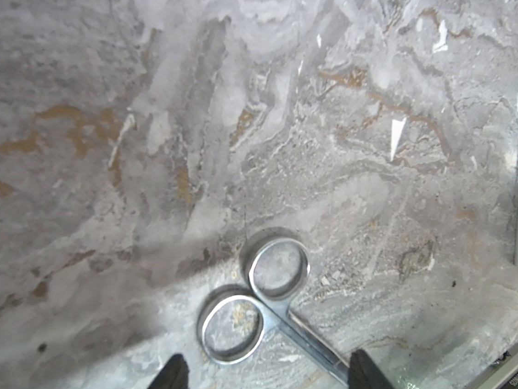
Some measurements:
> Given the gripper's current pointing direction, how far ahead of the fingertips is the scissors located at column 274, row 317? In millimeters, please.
37
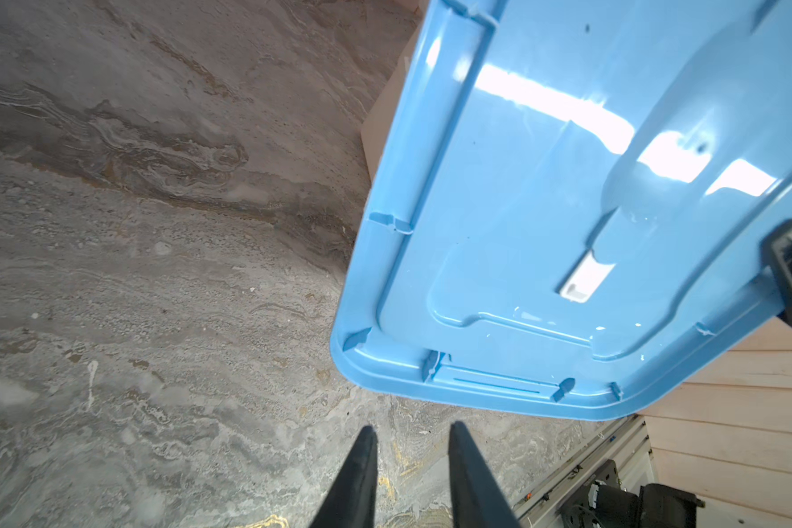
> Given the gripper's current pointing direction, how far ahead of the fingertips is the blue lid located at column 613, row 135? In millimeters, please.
56
